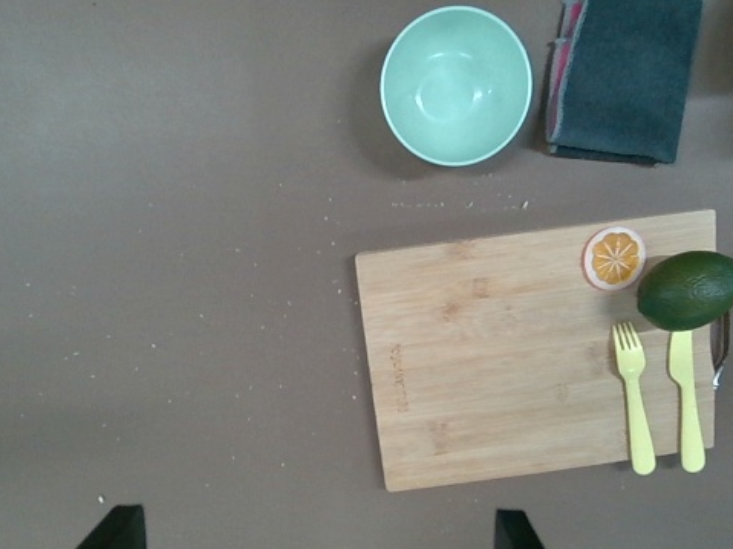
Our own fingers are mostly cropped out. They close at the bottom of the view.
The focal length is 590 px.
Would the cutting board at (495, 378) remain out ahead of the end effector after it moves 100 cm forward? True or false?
false
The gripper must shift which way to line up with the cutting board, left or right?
right
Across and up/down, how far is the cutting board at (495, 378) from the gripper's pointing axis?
right 13.7 cm and down 5.2 cm
